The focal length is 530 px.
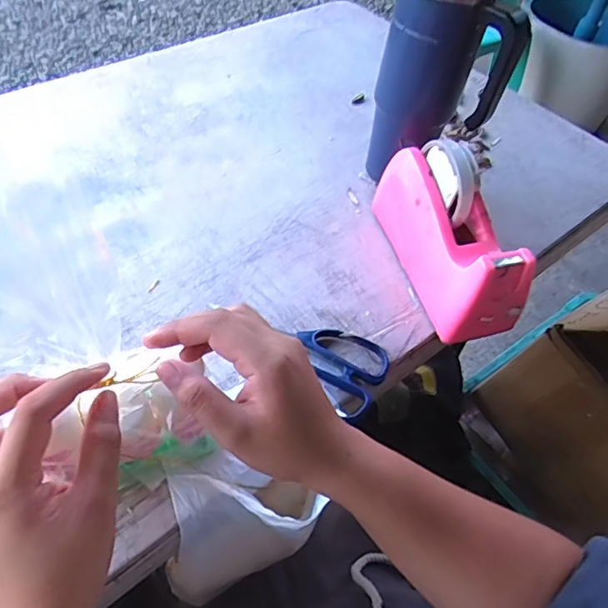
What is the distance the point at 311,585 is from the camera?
1.771ft

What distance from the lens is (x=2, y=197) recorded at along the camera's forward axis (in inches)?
21.81

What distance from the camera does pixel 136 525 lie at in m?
0.374

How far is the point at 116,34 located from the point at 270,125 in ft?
6.142

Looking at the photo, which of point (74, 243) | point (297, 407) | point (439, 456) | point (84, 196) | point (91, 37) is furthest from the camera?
point (91, 37)

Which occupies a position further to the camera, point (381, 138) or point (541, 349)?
point (541, 349)

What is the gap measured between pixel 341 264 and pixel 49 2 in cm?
241.3

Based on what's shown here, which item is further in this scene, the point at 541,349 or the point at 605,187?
the point at 541,349

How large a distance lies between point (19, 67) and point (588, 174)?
2.040 metres

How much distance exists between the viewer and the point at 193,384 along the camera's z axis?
28.7cm

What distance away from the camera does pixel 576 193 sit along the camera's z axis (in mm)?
635

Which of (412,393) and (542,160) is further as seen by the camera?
(412,393)

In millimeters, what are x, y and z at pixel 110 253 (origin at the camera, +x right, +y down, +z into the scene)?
(-188, -49, 519)

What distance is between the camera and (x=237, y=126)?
67.0 cm

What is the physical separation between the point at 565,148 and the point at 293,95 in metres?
0.363

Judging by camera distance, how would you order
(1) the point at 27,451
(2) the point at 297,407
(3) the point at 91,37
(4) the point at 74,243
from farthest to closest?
1. (3) the point at 91,37
2. (4) the point at 74,243
3. (2) the point at 297,407
4. (1) the point at 27,451

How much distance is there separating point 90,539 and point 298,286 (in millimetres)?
305

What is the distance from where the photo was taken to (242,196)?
0.586 meters

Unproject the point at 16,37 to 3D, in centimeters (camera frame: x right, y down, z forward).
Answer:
(-112.5, -104.3, 208.7)

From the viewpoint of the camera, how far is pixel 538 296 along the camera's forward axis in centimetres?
154.2

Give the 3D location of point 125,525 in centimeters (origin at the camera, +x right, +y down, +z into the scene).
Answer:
(-12.5, 15.5, 37.3)

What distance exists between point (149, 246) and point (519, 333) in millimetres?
1157

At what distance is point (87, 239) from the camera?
524 mm
